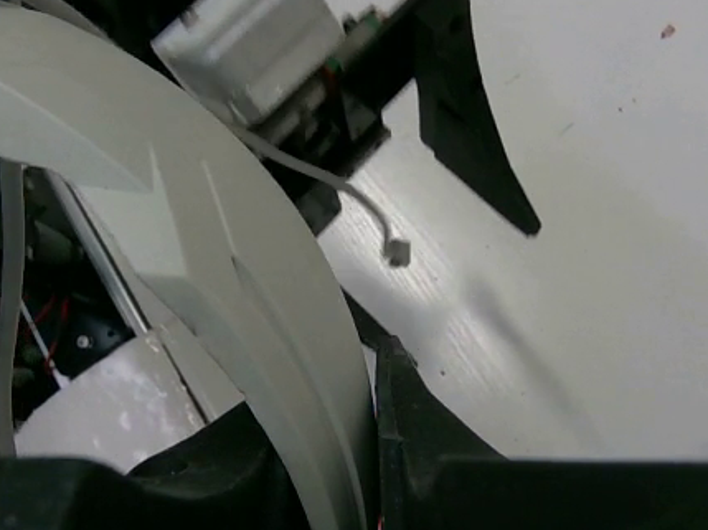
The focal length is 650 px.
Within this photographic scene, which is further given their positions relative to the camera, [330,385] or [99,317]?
[99,317]

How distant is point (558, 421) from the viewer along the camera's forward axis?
18.74 inches

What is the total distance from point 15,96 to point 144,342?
0.494 m

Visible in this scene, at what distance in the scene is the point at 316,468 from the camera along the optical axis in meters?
0.088

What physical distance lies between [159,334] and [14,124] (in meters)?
0.494

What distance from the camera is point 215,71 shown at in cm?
18.2

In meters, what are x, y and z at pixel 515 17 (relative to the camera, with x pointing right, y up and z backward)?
(0.144, 0.221, -0.570)

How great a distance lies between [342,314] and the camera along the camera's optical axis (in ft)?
0.355

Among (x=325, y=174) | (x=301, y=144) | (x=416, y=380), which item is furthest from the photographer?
(x=325, y=174)

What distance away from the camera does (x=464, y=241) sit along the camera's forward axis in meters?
0.526

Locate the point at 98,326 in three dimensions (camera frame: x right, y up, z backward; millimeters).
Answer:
(-218, -52, -558)

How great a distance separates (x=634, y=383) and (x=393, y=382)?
1.384 ft

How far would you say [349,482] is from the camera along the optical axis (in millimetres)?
95

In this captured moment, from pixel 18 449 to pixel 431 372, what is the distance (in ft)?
1.148

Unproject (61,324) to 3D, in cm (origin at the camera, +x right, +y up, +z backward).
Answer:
(-25.1, -5.1, -56.3)

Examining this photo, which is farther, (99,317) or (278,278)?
(99,317)

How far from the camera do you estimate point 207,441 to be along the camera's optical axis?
3.37 inches

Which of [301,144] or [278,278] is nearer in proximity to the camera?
[278,278]

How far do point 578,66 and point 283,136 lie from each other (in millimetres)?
391

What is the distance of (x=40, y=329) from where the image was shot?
1.855ft

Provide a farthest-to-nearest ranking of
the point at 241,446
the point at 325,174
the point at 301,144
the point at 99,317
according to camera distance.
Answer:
1. the point at 99,317
2. the point at 325,174
3. the point at 301,144
4. the point at 241,446

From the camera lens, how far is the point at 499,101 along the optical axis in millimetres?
552

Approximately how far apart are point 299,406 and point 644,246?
47.3 cm
